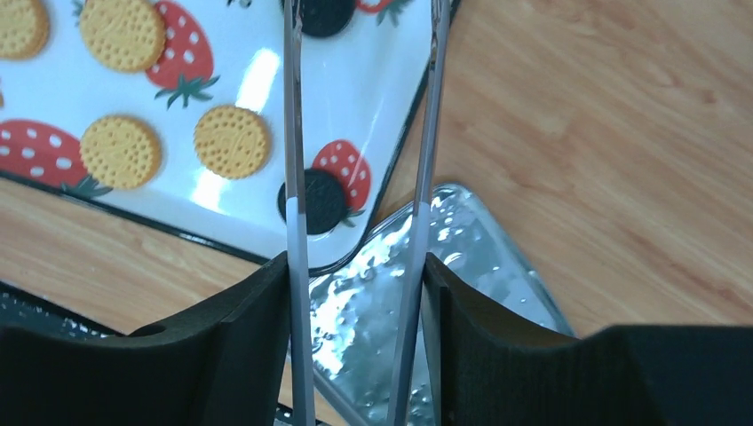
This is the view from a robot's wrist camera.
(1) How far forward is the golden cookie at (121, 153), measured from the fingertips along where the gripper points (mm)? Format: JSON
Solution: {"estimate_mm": 107}
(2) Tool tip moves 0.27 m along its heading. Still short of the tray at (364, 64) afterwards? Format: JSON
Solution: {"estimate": false}
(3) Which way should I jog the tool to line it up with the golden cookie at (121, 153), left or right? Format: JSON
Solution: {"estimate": "left"}
